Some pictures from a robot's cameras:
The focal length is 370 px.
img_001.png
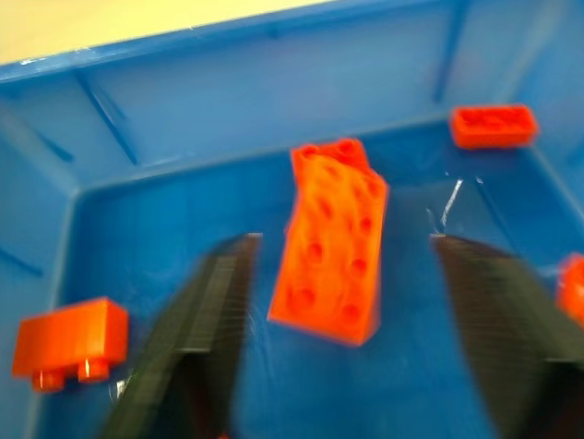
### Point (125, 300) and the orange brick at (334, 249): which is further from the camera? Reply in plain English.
Of point (125, 300) and the orange brick at (334, 249), the more distant from the viewpoint is point (125, 300).

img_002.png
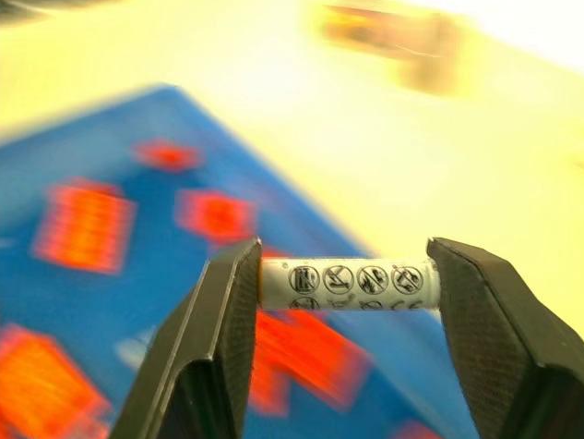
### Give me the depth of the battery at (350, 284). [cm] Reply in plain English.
In this image, the depth of the battery at (350, 284) is roughly 9.3 centimetres.

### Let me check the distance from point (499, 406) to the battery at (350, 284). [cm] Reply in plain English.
The 3D distance between point (499, 406) and the battery at (350, 284) comes to 4.0 centimetres.

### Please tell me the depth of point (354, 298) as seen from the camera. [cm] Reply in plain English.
The photo places point (354, 298) at a depth of 9.3 centimetres.

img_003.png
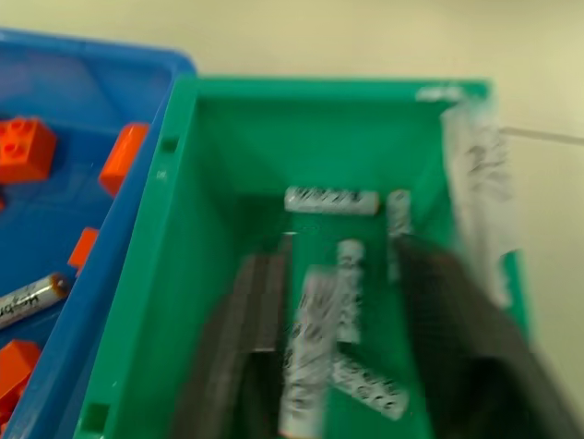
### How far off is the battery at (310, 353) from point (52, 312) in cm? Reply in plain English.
In the real scene, point (52, 312) and the battery at (310, 353) are separated by 13.2 centimetres, point to point.

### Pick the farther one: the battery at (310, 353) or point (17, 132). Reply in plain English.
Ranking the battery at (310, 353) and point (17, 132) by depth, the farther comes out as point (17, 132).

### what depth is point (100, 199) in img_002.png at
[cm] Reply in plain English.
Point (100, 199) in img_002.png lies at roughly 25.2 centimetres from the camera.

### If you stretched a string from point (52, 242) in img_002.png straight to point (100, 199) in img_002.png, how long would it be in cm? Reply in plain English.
The direct distance between point (52, 242) in img_002.png and point (100, 199) in img_002.png works out to 4.2 centimetres.

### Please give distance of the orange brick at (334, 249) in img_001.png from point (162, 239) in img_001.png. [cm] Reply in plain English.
Between the orange brick at (334, 249) in img_001.png and point (162, 239) in img_001.png, the distance is 8.4 centimetres.

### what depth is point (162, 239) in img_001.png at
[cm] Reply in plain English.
The photo places point (162, 239) in img_001.png at a depth of 17.0 centimetres.

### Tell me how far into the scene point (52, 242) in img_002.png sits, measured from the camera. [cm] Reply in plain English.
Relative to the camera, point (52, 242) in img_002.png sits at a depth of 23.0 centimetres.

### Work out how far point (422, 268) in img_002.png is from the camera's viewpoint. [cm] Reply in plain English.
The camera sees point (422, 268) in img_002.png at a depth of 9.4 centimetres.

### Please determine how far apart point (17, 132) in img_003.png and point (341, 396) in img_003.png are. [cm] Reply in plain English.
The actual distance between point (17, 132) in img_003.png and point (341, 396) in img_003.png is close to 22.9 centimetres.

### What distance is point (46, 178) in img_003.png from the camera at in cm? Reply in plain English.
The distance from the camera to point (46, 178) in img_003.png is 21.8 centimetres.

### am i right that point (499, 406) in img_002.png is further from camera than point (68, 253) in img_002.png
nope

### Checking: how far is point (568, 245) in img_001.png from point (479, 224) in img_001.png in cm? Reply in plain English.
The distance from point (568, 245) in img_001.png to point (479, 224) in img_001.png is 3.7 centimetres.

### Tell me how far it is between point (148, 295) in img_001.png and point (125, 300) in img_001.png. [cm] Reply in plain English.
Measured point to point, point (148, 295) in img_001.png and point (125, 300) in img_001.png are 1.1 centimetres apart.

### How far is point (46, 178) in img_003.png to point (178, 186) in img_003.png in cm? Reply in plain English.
Point (46, 178) in img_003.png and point (178, 186) in img_003.png sit about 14.2 centimetres from each other.

